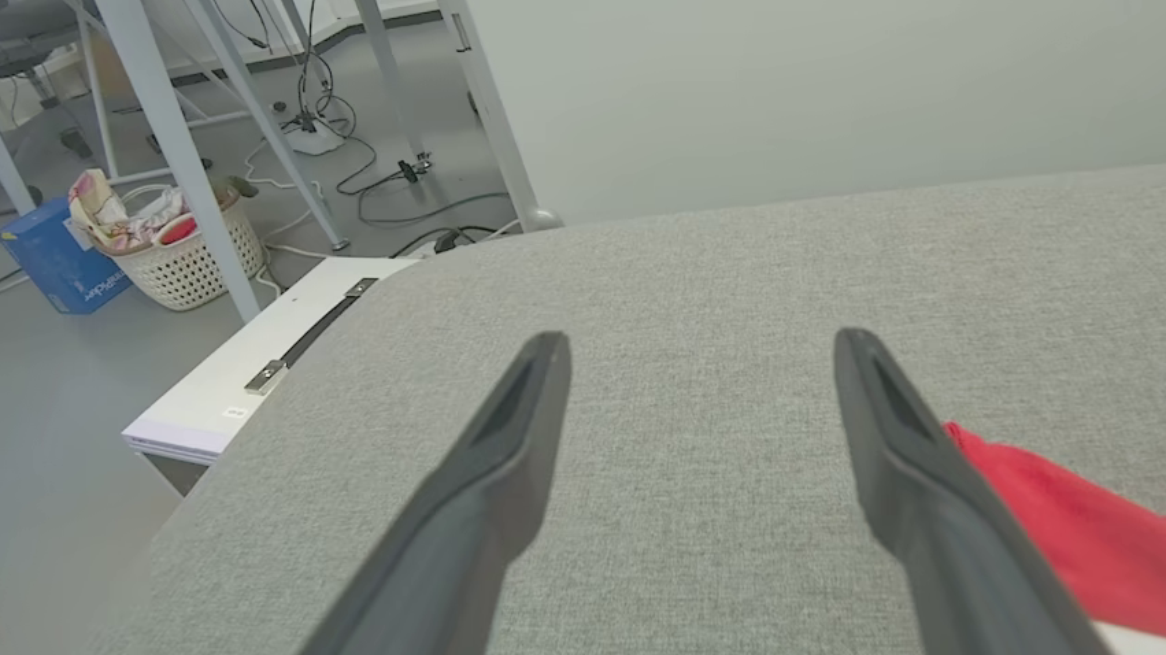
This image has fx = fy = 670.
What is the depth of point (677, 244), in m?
0.416
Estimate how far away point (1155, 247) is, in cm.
31.9
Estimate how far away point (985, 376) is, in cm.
27.4
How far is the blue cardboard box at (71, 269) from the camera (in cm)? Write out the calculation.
Physical size: about 23.2 cm
Edge pixels: (28, 213), (100, 306)
Size in the image = sqrt((100 - 28)^2 + (306 - 213)^2) = 118 px
Depth = focal length * physical size / size in the image = 670 * 23.2 / 118 = 131.7 cm
